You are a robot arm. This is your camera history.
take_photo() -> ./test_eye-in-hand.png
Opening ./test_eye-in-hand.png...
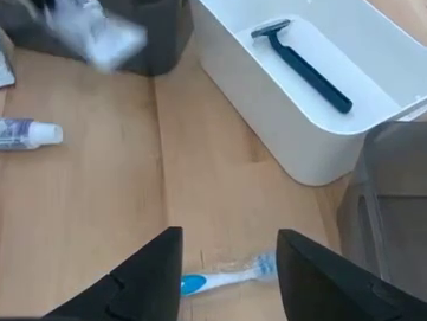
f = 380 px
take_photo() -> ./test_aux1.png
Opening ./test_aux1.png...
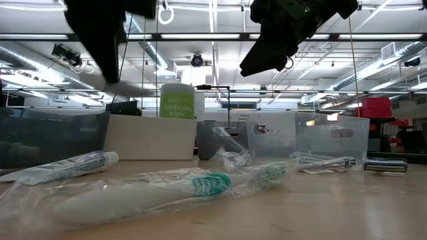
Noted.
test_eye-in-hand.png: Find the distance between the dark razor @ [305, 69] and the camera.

approx. 35.2 cm

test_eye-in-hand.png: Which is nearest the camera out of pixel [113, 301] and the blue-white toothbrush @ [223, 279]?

pixel [113, 301]

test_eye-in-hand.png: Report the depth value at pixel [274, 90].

approx. 26.3 cm

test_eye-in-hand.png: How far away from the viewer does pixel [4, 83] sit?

approx. 35.2 cm

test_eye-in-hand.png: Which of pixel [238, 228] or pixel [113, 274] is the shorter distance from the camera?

pixel [113, 274]

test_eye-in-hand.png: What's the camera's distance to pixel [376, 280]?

approx. 7.3 cm

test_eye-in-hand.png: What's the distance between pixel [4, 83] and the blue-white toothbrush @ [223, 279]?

approx. 26.9 cm

